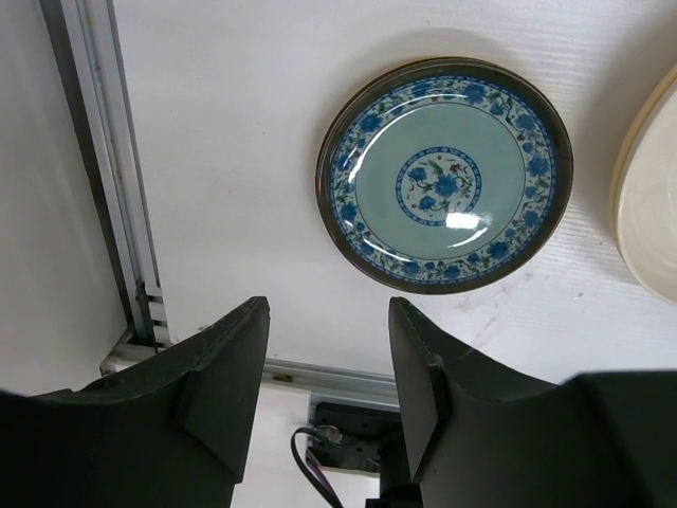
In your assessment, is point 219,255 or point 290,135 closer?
point 290,135

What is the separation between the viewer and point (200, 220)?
0.305 metres

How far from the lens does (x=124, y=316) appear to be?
0.432 m

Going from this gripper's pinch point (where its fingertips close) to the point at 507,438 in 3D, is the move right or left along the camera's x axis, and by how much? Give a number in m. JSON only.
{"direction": "right", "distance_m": 0.026}

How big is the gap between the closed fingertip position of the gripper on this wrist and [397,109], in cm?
14.1

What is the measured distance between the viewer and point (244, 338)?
11.6cm

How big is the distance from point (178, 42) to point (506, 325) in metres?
0.303

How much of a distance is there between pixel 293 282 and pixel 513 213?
167 mm

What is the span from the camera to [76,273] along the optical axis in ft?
1.170

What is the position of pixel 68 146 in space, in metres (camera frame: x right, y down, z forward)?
(-0.221, -0.092, 0.331)

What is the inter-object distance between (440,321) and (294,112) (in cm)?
19.4

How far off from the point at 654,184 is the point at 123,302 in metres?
0.456

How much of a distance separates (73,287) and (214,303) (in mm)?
126

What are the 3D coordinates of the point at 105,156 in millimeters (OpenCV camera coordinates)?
(-188, -83, 327)

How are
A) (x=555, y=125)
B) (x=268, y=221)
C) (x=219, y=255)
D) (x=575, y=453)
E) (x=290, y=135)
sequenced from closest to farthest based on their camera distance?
(x=575, y=453) → (x=555, y=125) → (x=290, y=135) → (x=268, y=221) → (x=219, y=255)

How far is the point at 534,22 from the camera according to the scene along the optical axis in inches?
8.56

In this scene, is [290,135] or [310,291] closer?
[290,135]

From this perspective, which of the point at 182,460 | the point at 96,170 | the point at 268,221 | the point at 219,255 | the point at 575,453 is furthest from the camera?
the point at 96,170

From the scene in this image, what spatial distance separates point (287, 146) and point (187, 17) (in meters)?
0.090

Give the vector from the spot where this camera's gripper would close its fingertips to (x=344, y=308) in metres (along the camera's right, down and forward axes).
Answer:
(0.008, 0.023, 0.187)

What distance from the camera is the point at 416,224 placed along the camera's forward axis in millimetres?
278

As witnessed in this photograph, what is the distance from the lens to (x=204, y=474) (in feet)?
0.273

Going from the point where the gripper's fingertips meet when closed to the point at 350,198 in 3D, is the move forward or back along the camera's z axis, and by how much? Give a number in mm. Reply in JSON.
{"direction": "forward", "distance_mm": 122}

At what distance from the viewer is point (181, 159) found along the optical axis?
280mm

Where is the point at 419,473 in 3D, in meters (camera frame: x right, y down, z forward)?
(0.018, 0.048, 0.093)

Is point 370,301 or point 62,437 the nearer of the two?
point 62,437

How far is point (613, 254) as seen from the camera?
0.287m
